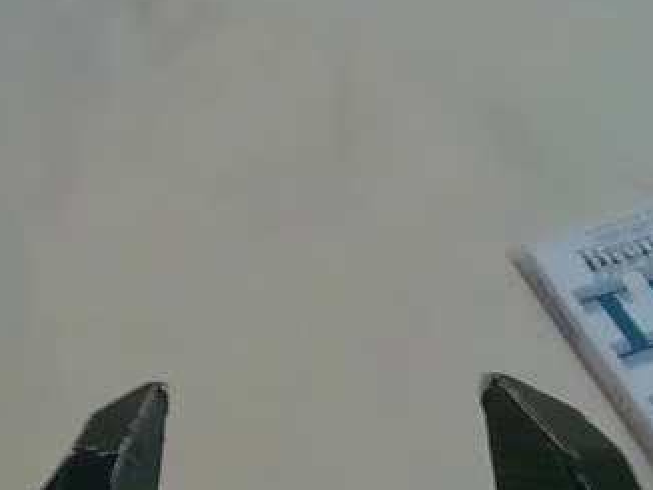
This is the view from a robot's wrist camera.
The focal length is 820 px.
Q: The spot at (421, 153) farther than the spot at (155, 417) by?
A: 34.1 cm farther.
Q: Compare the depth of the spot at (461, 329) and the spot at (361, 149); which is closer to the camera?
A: The spot at (461, 329) is closest.
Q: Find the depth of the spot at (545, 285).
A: Depth: 38.8 cm.
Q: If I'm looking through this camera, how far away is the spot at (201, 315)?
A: I'd say 35.0 cm.
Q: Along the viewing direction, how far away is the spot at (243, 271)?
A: Close to 37.2 cm.
